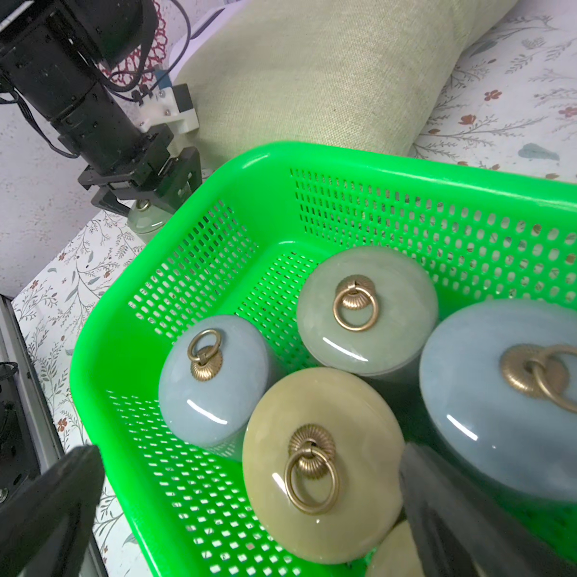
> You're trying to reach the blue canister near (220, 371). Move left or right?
Hmm, left.
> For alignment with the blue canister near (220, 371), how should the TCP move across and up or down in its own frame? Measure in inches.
Shift 0.8 inches to the left and 1.8 inches down.
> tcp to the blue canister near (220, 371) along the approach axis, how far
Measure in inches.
The blue canister near (220, 371): 3.6 inches.
